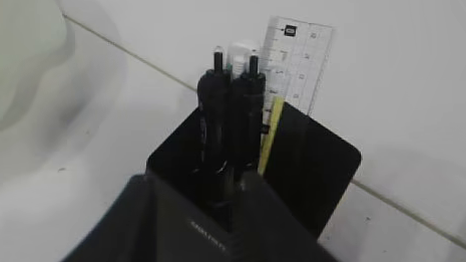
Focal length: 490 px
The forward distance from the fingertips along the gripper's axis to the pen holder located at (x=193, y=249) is 7.4 centimeters.
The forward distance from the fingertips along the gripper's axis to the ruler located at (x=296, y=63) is 11.0 centimeters.
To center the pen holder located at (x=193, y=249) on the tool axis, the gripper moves 0.2 centimeters to the right and 8.8 centimeters down.
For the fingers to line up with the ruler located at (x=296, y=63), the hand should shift 5.0 centimeters to the right.
